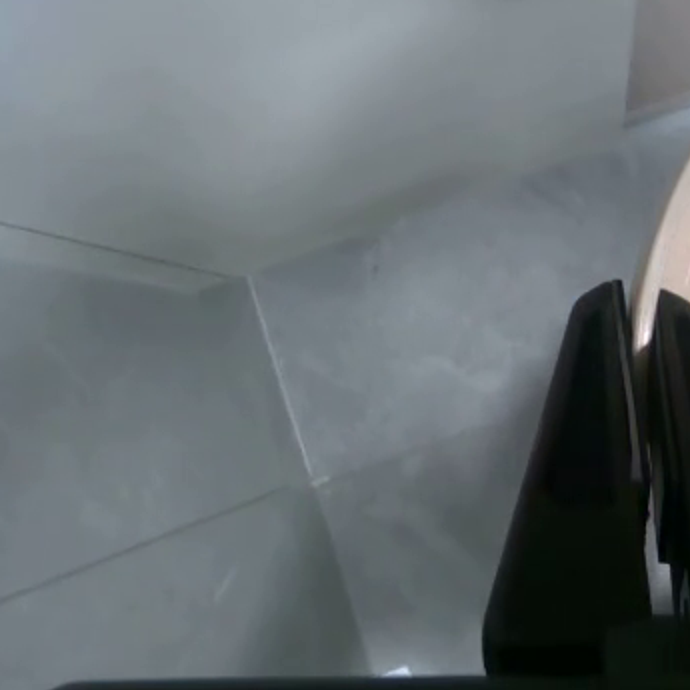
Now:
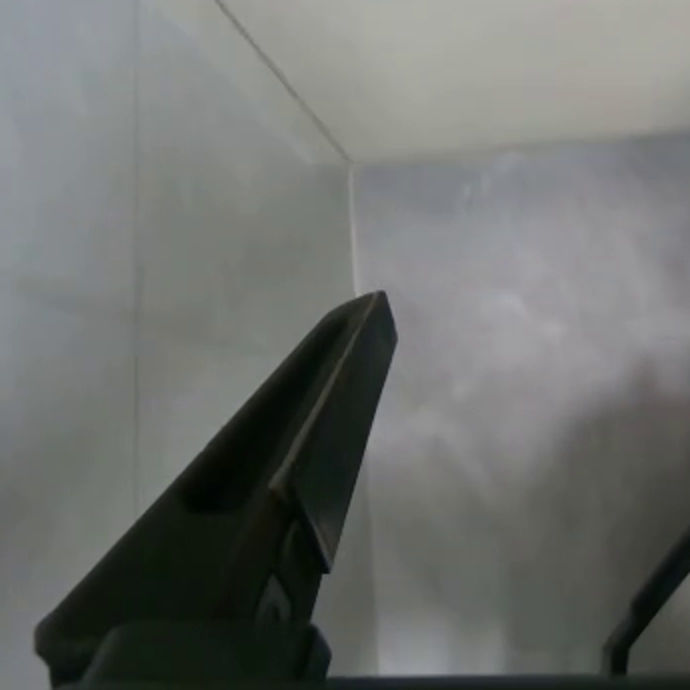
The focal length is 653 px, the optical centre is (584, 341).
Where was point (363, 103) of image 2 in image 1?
[204, 239]
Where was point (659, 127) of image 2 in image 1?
[539, 162]
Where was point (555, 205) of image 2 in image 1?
[462, 251]
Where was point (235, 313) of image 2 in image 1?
[123, 514]
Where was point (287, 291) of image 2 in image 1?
[188, 447]
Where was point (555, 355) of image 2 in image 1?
[498, 409]
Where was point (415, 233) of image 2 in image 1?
[325, 316]
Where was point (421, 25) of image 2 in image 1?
[217, 173]
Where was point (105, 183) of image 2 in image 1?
out of view
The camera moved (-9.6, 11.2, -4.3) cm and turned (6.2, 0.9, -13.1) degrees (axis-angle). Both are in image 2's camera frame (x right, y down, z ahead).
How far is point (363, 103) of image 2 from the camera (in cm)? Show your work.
Match in image 1: (204, 239)
Lens distortion: small
Corrected for the turn = (204, 239) rotated by (-6.2, -0.9, 13.1) degrees = (222, 226)
Disparity in x = 222 − 363 = -141 px
Pixels from centre = 222 − 584 = -362 px
Depth = (focal length × move right − pixels from centre × move ahead) ÷ disparity = (653 × (-9.6) − (-362) × (-4.3)) ÷ (-141) = (-6268.8 − 1556.6) ÷ (-141) = -7825.4 ÷ (-141) = 55.5 cm
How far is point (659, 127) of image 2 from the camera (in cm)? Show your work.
Match in image 1: (539, 162)
Lens distortion: small
Corrected for the turn = (539, 162) rotated by (-6.2, -0.9, 13.1) degrees = (563, 229)
Disparity in y = 229 − 127 = 102 px
Pixels from centre = 229 − 341 = -112 px
Depth = (focal length × move down − pixels from centre × move ahead) ÷ disparity = (653 × 11.2 − (-112) × (-4.3)) ÷ 102 = (7313.6 − 481.6) ÷ 102 = 6832 ÷ 102 = 67.0 cm
